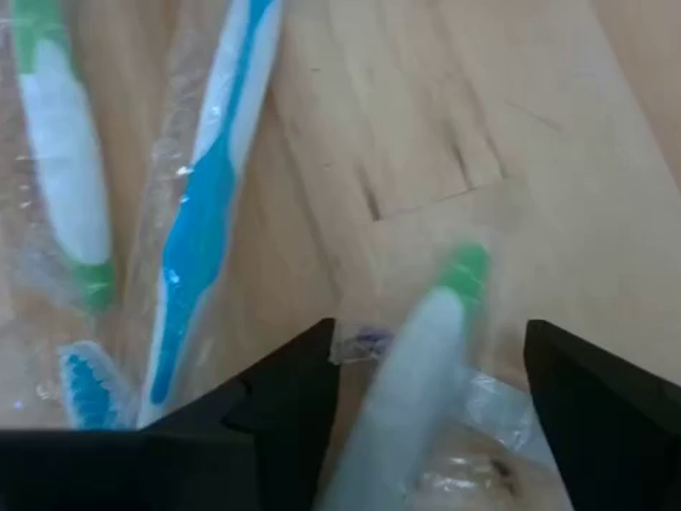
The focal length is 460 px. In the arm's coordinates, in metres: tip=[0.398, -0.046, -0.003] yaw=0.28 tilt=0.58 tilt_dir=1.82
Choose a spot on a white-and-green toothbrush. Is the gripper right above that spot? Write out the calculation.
White-and-green toothbrush: at (411, 356)
Spot straight below the gripper: (435, 338)
Offset right in the picture ~ -0.005 m
Offset up in the picture ~ -0.004 m
Picture right, in the arm's axes = (cos(yaw), sin(yaw)) = (cos(0.28), sin(0.28)) = (0.961, 0.276)
Picture up, in the arm's axes = (-sin(yaw), cos(yaw)) = (-0.276, 0.961)
Move = offset right * picture right + offset up * picture up = -0.005 * (0.961, 0.276) + (-0.004) * (-0.276, 0.961) = (-0.004, -0.005) m
Goal = tip + move = (0.398, -0.046) + (-0.004, -0.005) = (0.394, -0.051) m
Length of the move = sqrt((-0.004)**2 + (-0.005)**2) = 0.006 m
Lined up (within 0.02 m)? 0.006 < 0.02, so yes
